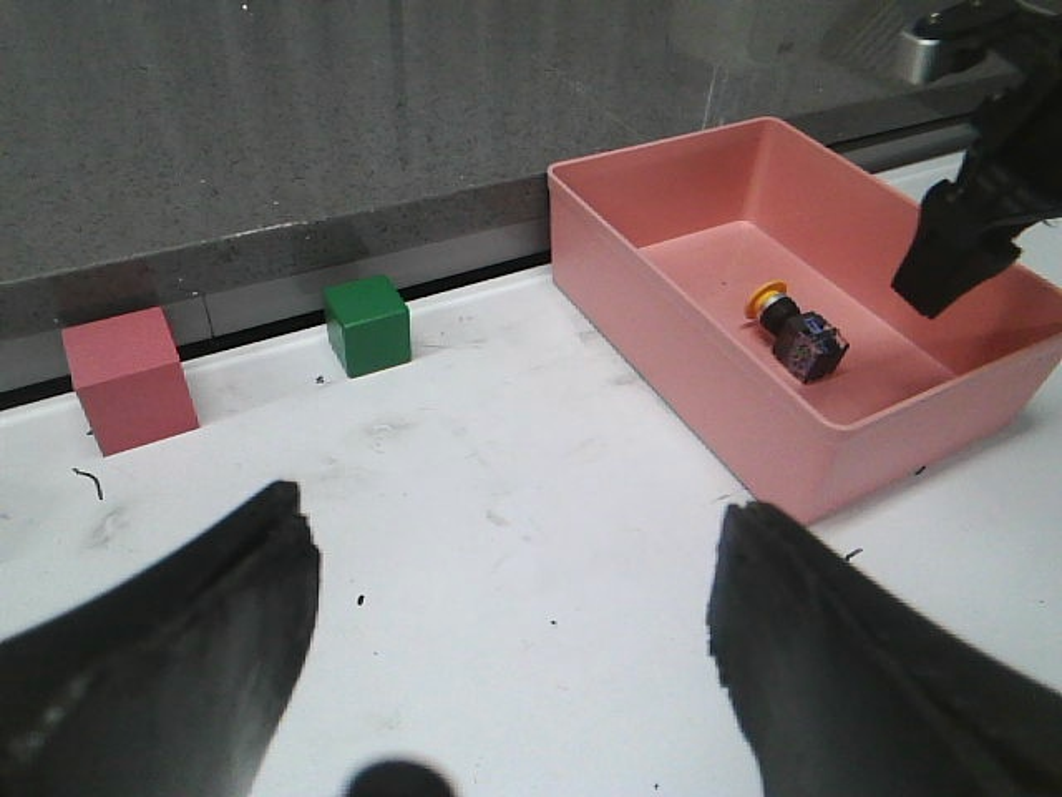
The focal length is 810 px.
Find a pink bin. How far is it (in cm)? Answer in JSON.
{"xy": [672, 228], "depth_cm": 73.1}
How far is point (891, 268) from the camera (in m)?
0.651
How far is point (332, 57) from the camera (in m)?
0.779
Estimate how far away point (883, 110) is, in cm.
80.7
